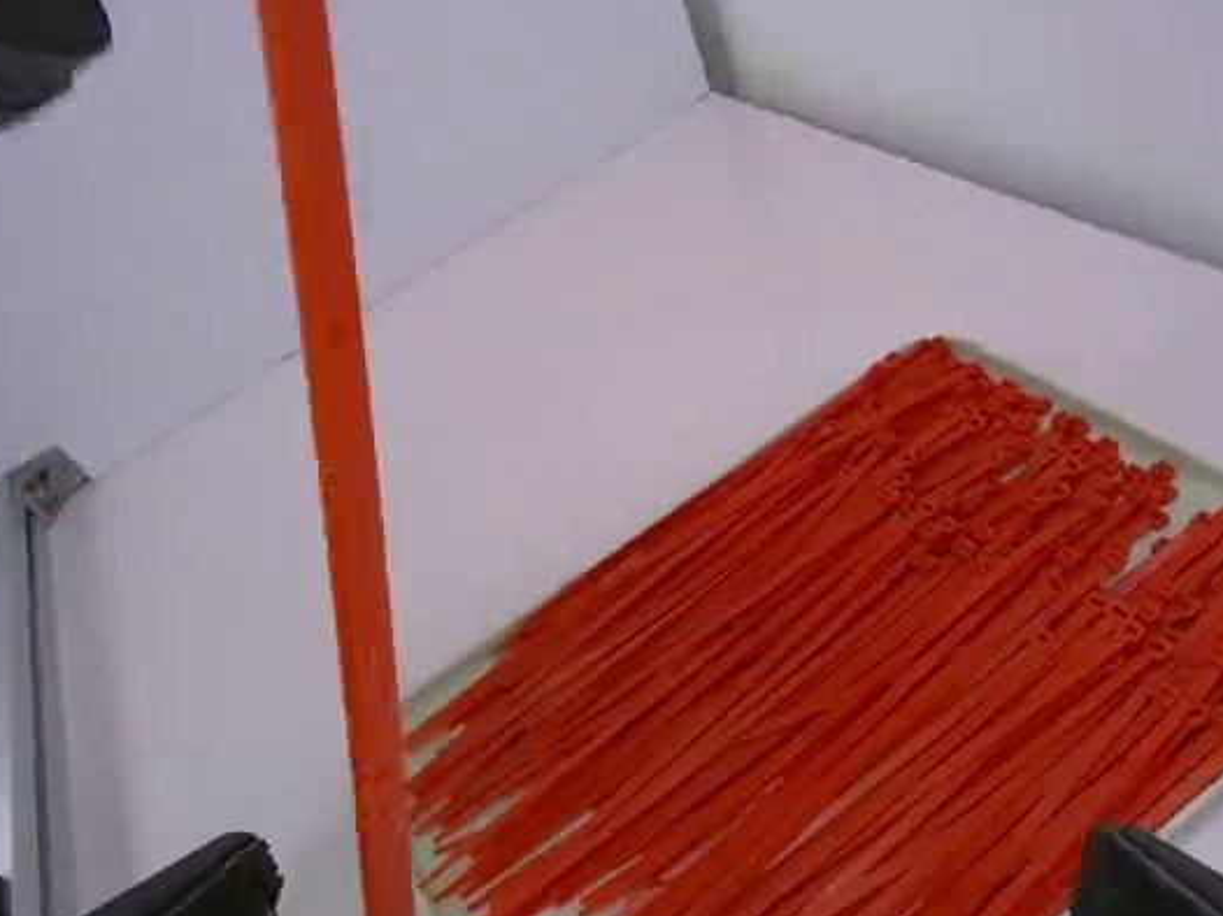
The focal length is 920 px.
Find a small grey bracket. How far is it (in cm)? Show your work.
Location: (49, 477)
Edge pixels: (24, 505), (70, 459)
Apparent size = √((70 − 24)² + (505 − 459)²) = 65 px
Real size ≈ 4.6 cm
Depth = focal length × real size / apparent size = 920 × 4.6 / 65 = 65.1 cm
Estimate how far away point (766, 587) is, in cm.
42.4
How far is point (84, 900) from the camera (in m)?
0.436
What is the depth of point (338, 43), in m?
0.640
